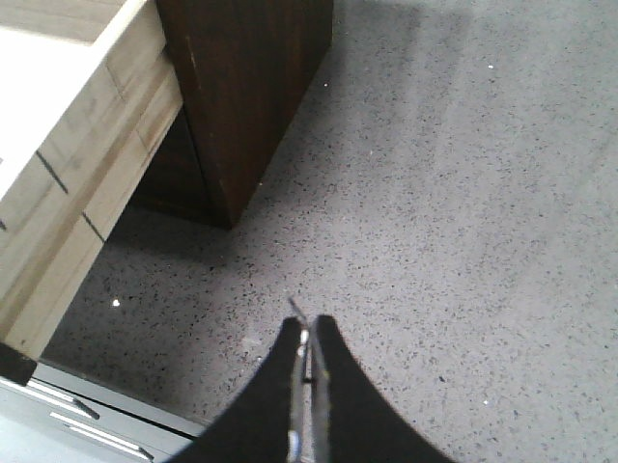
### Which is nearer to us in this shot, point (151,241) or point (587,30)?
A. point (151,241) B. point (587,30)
A

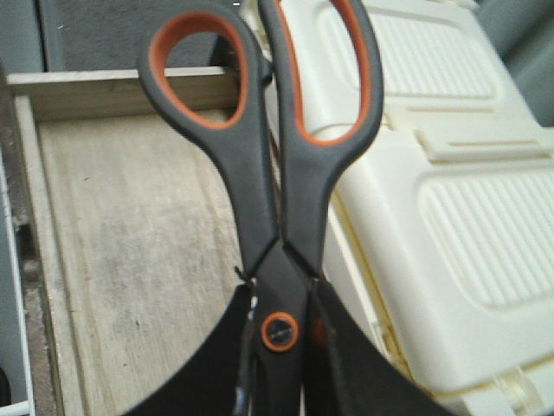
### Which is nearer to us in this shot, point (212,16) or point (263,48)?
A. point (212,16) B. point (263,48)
A

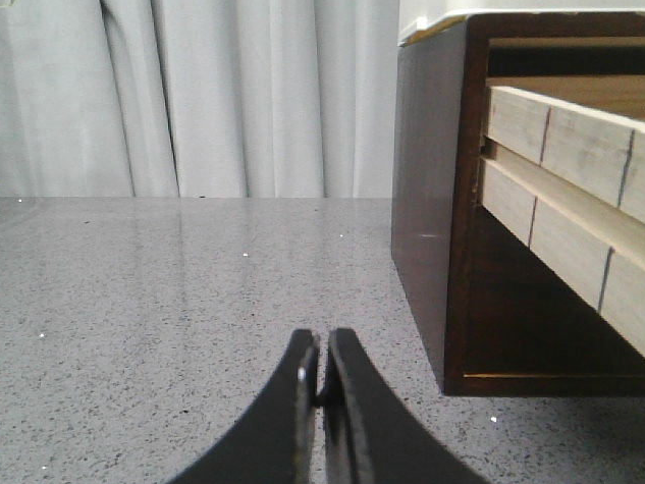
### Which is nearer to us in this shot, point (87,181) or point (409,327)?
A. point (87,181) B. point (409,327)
B

